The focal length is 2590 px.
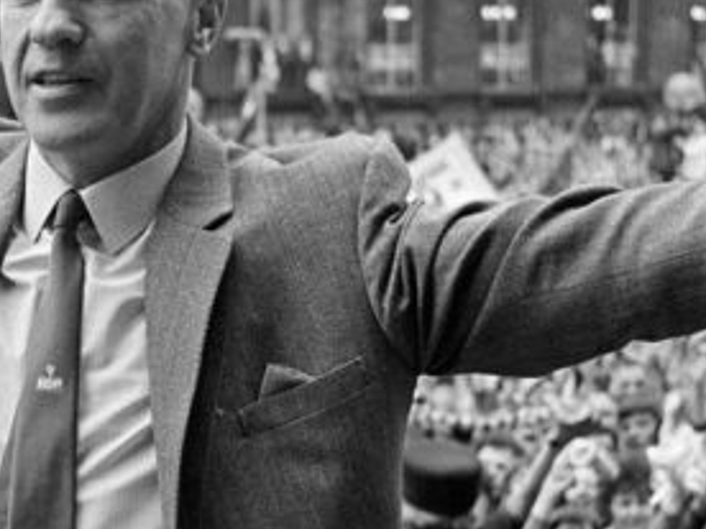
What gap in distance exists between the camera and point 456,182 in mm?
17716

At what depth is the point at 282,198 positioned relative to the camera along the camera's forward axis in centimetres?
293

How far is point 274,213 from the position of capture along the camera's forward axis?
9.55 feet

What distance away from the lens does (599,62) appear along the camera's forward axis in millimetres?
59129

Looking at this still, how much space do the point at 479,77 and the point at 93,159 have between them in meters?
54.9

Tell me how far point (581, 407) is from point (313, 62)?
41261mm

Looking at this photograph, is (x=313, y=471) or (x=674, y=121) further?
(x=674, y=121)

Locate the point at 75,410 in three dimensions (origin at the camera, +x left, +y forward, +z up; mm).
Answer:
(304, 2833, -160)

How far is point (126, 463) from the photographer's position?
2.82m

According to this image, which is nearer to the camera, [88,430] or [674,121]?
[88,430]

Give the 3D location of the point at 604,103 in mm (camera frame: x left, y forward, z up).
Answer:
(-5619, 58688, 3606)

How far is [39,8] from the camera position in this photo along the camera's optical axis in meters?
2.85

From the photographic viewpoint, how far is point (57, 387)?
9.28 ft

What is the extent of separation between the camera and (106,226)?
2933mm

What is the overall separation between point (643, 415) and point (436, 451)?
5.81 meters

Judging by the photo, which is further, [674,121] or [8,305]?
[674,121]

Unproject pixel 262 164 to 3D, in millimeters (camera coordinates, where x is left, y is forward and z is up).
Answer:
(105, 2999, 115)

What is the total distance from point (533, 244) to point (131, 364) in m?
0.47

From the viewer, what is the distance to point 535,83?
191ft

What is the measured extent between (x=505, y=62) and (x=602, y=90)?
2.26 metres

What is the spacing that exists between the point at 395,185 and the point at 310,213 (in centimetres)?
10
